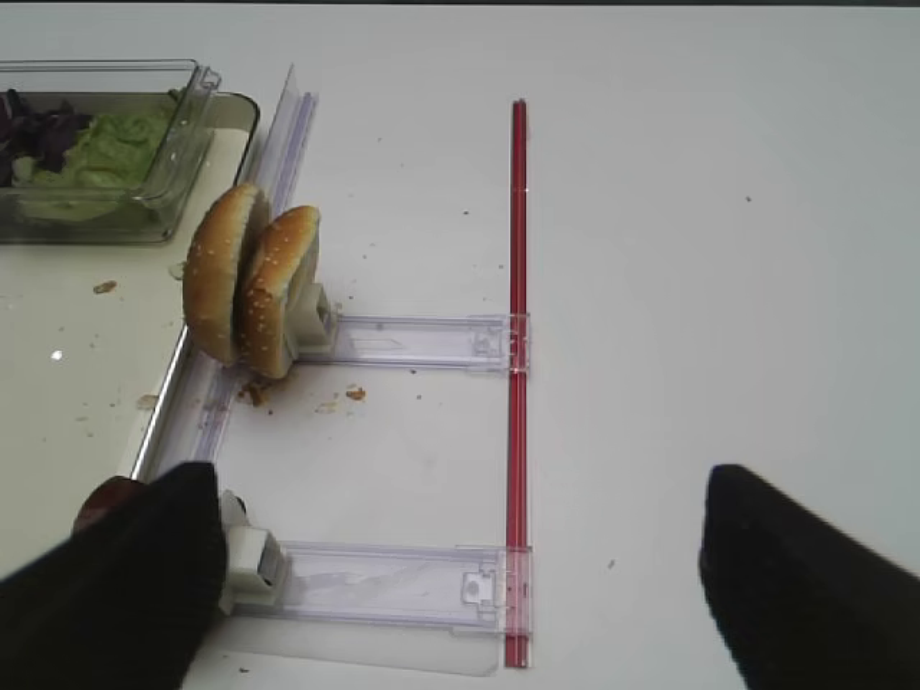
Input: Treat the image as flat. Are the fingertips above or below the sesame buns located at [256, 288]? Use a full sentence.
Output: In the image, the fingertips are below the sesame buns located at [256, 288].
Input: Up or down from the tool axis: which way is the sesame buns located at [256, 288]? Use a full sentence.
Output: In gripper coordinates, the vertical direction toward the sesame buns located at [256, 288] is down.
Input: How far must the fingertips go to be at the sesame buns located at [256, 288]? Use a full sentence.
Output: The sesame buns located at [256, 288] lie roughly 220 mm from the fingertips.
